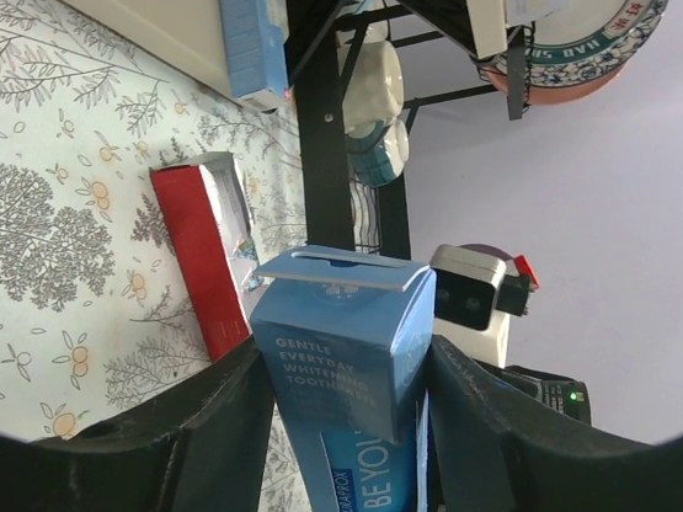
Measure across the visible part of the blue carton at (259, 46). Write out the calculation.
Actual size ≈ 4.4 cm
Edges: (225, 49), (281, 45)
Size in pixels = √((281 - 225)² + (49 - 45)²) = 56 px
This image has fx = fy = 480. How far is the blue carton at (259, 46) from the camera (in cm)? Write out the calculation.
Distance from the camera = focal length × actual size / size in pixels = 480 × 4.4 / 56 = 37.7 cm
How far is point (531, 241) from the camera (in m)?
0.745
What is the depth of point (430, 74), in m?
0.735
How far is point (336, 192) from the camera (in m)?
0.482
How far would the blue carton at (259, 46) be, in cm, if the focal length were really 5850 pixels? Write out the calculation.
Distance from the camera = focal length × actual size / size in pixels = 5850 × 4.4 / 56 = 459.6 cm
